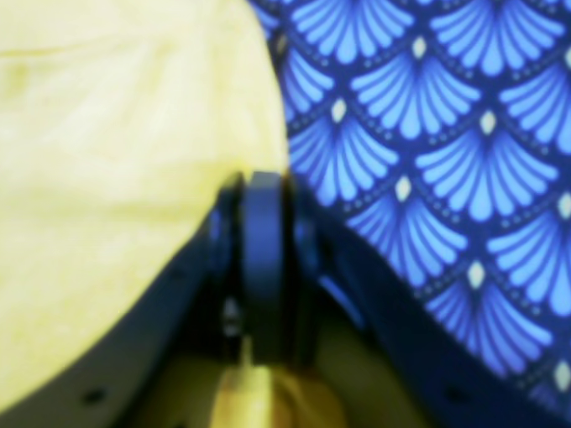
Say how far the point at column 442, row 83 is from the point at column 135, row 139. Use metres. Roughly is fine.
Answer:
Approximately 0.09 m
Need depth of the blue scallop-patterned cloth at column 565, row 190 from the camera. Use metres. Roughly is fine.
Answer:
Approximately 0.11 m
